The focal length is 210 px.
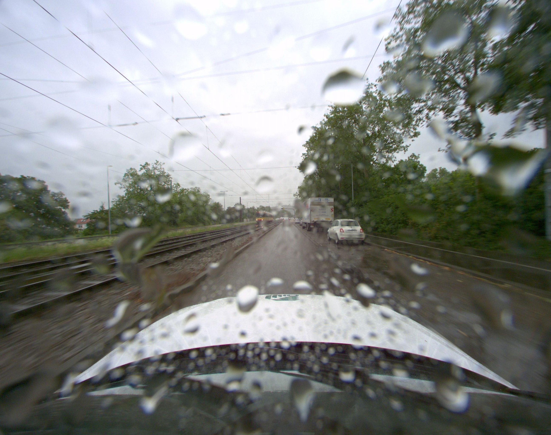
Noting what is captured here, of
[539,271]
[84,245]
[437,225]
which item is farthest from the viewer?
[437,225]

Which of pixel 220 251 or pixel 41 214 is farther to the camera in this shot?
pixel 41 214

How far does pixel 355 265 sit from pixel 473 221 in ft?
18.2

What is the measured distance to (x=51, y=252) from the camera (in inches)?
347

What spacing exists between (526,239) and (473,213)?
186 cm

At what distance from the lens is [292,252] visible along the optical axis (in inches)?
361

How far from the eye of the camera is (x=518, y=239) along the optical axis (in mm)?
7913

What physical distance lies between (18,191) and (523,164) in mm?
53061

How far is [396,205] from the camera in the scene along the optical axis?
16.3 metres

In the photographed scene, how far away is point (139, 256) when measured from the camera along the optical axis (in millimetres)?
8458

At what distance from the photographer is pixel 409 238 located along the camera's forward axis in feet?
43.7

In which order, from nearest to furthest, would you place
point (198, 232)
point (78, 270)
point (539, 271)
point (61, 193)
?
point (539, 271) → point (78, 270) → point (198, 232) → point (61, 193)

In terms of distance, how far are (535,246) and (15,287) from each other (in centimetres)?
1467

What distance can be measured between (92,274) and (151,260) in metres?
2.11

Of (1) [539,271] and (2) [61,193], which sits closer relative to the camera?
(1) [539,271]

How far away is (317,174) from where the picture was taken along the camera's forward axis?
151ft

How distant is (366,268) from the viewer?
1087 centimetres

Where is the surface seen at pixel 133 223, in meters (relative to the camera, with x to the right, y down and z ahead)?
(-25.05, 1.18, 35.38)

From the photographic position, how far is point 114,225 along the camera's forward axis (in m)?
31.5

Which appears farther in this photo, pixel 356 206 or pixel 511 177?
pixel 356 206

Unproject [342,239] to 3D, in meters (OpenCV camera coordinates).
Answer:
(3.71, 1.37, 12.12)

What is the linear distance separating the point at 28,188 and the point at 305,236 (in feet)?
134

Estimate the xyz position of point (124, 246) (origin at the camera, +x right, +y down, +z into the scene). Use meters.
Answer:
(-9.20, 1.76, 12.22)
